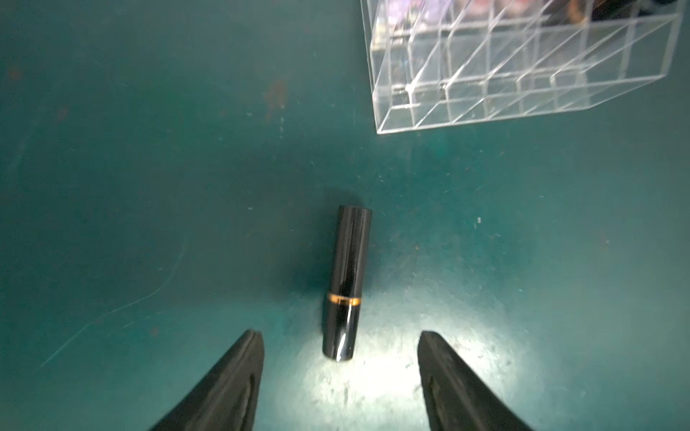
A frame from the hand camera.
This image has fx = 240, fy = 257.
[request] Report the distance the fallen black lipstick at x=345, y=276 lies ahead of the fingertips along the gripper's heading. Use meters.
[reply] 0.038 m
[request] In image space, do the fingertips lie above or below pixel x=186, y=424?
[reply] above
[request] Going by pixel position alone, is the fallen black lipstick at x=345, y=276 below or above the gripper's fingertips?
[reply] above
